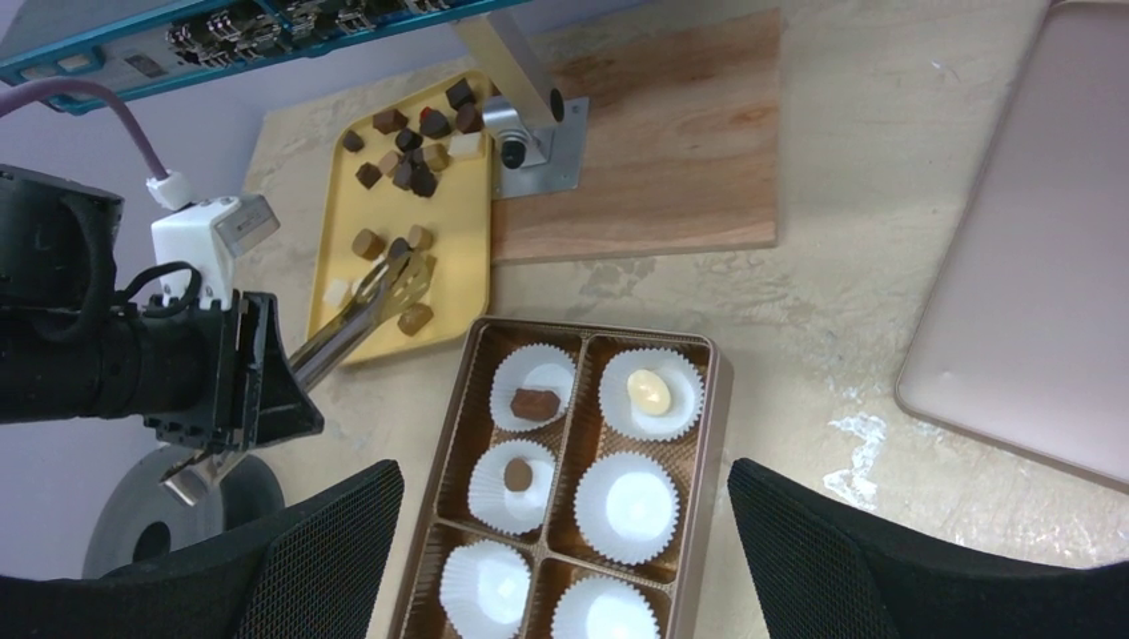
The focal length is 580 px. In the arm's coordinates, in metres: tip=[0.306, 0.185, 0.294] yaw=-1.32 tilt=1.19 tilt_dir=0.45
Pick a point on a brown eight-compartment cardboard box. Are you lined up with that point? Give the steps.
Brown eight-compartment cardboard box: at (586, 332)
Spot straight below the gripper: (755, 532)
Gap right in the picture: about -0.096 m
Gap up in the picture: about 0.142 m
Picture right, in the arm's axes = (cos(yaw), sin(yaw)) = (cos(-1.32), sin(-1.32)) = (0.248, -0.969)
Picture up, in the arm's axes = (-sin(yaw), cos(yaw)) = (0.969, 0.248)
Move = gap right * picture right + gap up * picture up = -0.096 * (0.248, -0.969) + 0.142 * (0.969, 0.248) = (0.114, 0.128) m
Goal = tip + move = (0.306, 0.185) + (0.114, 0.128) = (0.420, 0.313) m
Distance to move = sqrt(0.114^2 + 0.128^2) = 0.171 m
Lined up (within 0.02 m)? 0.171 >= 0.02, so no
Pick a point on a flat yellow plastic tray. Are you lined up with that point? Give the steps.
Flat yellow plastic tray: at (461, 268)
Spot straight below the gripper: (755, 532)
Gap right in the picture: about -0.234 m
Gap up in the picture: about 0.244 m
Picture right, in the arm's axes = (cos(yaw), sin(yaw)) = (cos(-1.32), sin(-1.32)) = (0.248, -0.969)
Picture up, in the arm's axes = (-sin(yaw), cos(yaw)) = (0.969, 0.248)
Move = gap right * picture right + gap up * picture up = -0.234 * (0.248, -0.969) + 0.244 * (0.969, 0.248) = (0.178, 0.287) m
Goal = tip + move = (0.306, 0.185) + (0.178, 0.287) = (0.484, 0.472) m
Distance to move = sqrt(0.178^2 + 0.287^2) = 0.338 m
Lined up (within 0.02 m)? 0.338 >= 0.02, so no
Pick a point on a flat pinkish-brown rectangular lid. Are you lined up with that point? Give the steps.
Flat pinkish-brown rectangular lid: at (1037, 240)
Spot straight below the gripper: (755, 532)
Gap right in the picture: about 0.196 m
Gap up in the picture: about 0.164 m
Picture right, in the arm's axes = (cos(yaw), sin(yaw)) = (cos(-1.32), sin(-1.32)) = (0.248, -0.969)
Picture up, in the arm's axes = (-sin(yaw), cos(yaw)) = (0.969, 0.248)
Move = gap right * picture right + gap up * picture up = 0.196 * (0.248, -0.969) + 0.164 * (0.969, 0.248) = (0.208, -0.149) m
Goal = tip + move = (0.306, 0.185) + (0.208, -0.149) = (0.514, 0.036) m
Distance to move = sqrt(0.208^2 + (-0.149)^2) = 0.256 m
Lined up (within 0.02 m)? 0.256 >= 0.02, so no
